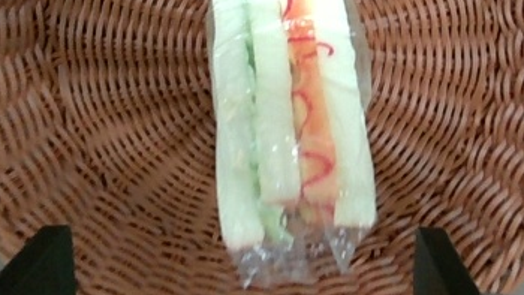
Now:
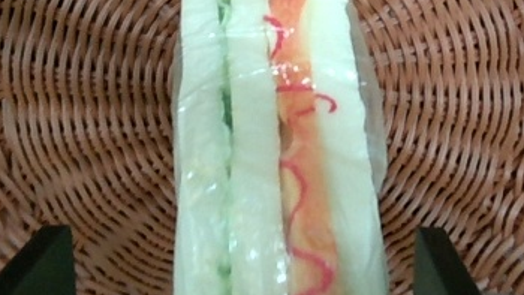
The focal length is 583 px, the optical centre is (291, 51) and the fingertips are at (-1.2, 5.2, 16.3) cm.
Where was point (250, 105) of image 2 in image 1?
[268, 51]
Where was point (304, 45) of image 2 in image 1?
[308, 6]
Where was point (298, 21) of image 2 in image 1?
out of view
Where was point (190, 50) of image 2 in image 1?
[220, 12]
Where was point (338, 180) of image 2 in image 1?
[335, 101]
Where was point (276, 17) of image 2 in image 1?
out of view
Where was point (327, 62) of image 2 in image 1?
[326, 18]
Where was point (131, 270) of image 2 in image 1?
[166, 206]
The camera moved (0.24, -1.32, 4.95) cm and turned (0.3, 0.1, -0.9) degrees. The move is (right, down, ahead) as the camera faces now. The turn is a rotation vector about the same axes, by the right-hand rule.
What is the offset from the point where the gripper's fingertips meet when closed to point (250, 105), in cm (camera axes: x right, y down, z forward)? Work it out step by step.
Match in image 1: (268, 51)
Lens distortion: small
Corrected for the turn = (268, 51) rotated by (-0.3, -0.1, 0.9) degrees = (267, 54)
Disparity in y = 54 − 105 = -51 px
Pixels from centre = 54 − 51 = 3 px
Depth = (focal length × move down − pixels from centre × move ahead) ÷ disparity = (583 × (-1.32) − 3 × 4.95) ÷ (-51) = (-769.56 − 14.85) ÷ (-51) = -784.41 ÷ (-51) = 15.4 cm
Right of the camera = (x − centre x) × depth ÷ focal length = (250 − 291) × 15.4 ÷ 583 = -1.1 cm
Down from the camera = (y − centre y) × depth ÷ focal length = (105 − 51) × 15.4 ÷ 583 = 1.4 cm
From the fingertips = (right, down, depth) − fingertips = (-1.1, 1.4, 15.4) − (-1.2, 5.2, 16.3) = (0.1, -3.8, -0.9) cm
If I closed now, would that point be between the fingertips? no
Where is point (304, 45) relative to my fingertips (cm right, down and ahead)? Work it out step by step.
Match in image 1: (308, 6)
Lens distortion: small
Corrected for the turn = (308, 6) rotated by (-0.3, -0.1, 0.9) degrees = (308, 9)
Disparity in y = 9 − 45 = -36 px
Pixels from centre = 9 − 51 = -42 px
Depth = (focal length × move down − pixels from centre × move ahead) ÷ disparity = (583 × (-1.32) − (-42) × 4.95) ÷ (-36) = (-769.56 − (-207.9)) ÷ (-36) = -561.66 ÷ (-36) = 15.6 cm
Right of the camera = (x − centre x) × depth ÷ focal length = (304 − 291) × 15.6 ÷ 583 = 0.3 cm
Down from the camera = (y − centre y) × depth ÷ focal length = (45 − 51) × 15.6 ÷ 583 = -0.2 cm
From the fingertips = (right, down, depth) − fingertips = (0.3, -0.2, 15.6) − (-1.2, 5.2, 16.3) = (1.5, -5.4, -0.7) cm
If I closed now, would that point be between the fingertips? no
